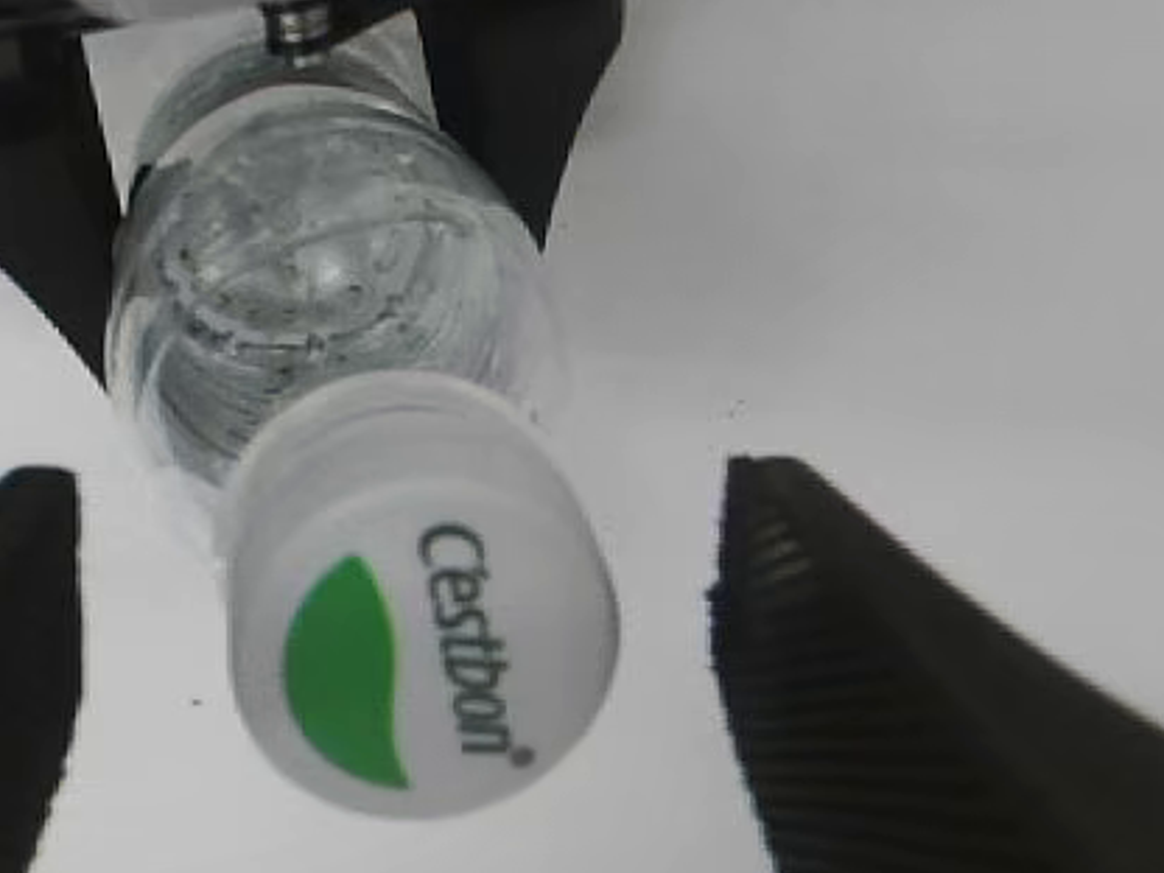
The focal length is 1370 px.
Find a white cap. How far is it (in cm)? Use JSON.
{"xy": [407, 544], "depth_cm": 10.3}
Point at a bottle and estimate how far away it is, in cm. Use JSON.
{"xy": [334, 353], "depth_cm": 14.7}
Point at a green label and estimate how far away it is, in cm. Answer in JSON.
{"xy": [345, 639], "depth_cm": 10.5}
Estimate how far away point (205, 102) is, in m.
0.194
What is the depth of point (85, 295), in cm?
19.4
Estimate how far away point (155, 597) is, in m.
0.295
